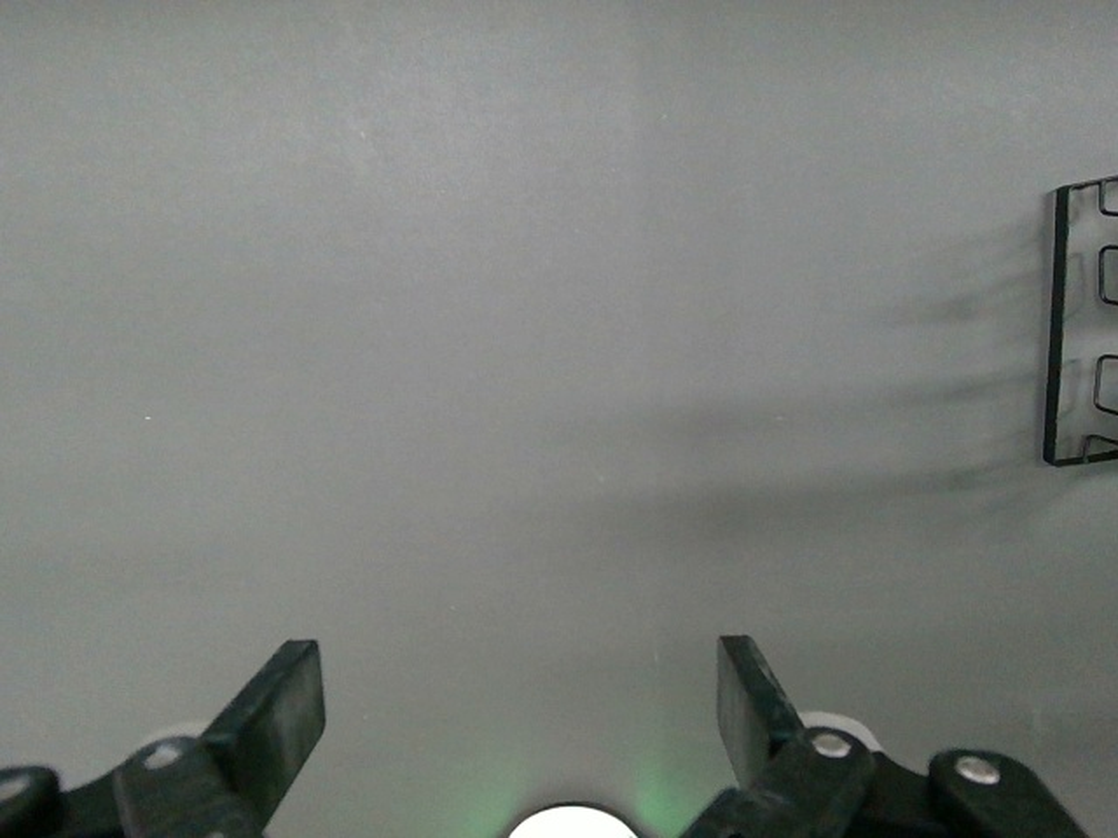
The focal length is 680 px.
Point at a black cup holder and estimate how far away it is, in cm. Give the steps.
Position in the image: (1082, 323)
Opposite edges: (1079, 184), (1079, 463)
Apparent span = 463 − 184 = 279 px
Actual span ≈ 22.6 cm
Distance = focal length × actual span ÷ apparent span = 680 × 22.6 ÷ 279 = 55.1 cm
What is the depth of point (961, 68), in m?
0.493
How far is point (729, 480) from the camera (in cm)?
57.7
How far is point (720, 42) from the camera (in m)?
0.491
